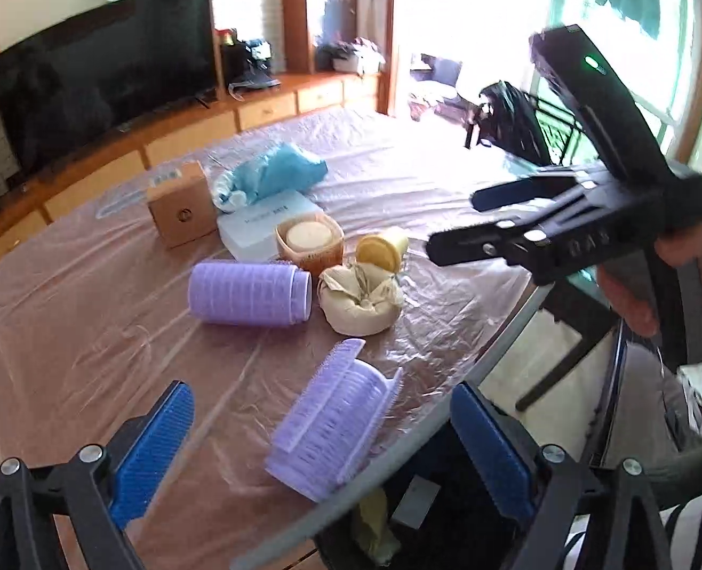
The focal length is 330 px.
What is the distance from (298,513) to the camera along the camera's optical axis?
0.129 metres

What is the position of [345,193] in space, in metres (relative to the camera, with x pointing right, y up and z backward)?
(-0.004, 0.091, -0.318)

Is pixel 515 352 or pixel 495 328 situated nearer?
pixel 495 328

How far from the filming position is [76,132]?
1.036 meters

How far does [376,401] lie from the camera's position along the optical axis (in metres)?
0.142

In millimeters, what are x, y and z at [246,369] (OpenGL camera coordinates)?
(-61, -50, -182)

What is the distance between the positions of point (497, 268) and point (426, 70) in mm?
3560

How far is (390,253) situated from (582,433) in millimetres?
1124

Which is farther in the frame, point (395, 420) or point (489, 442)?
point (395, 420)

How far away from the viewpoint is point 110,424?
14.3cm

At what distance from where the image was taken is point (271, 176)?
0.851ft

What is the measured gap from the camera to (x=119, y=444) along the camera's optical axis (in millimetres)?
64

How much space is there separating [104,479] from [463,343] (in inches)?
8.11

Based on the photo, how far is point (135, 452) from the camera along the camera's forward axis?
0.206ft

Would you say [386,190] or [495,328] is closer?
[495,328]

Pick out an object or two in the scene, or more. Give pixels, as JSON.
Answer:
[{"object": "black bin", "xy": [430, 564]}]

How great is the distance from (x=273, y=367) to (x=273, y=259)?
0.293 feet

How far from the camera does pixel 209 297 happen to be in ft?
0.588
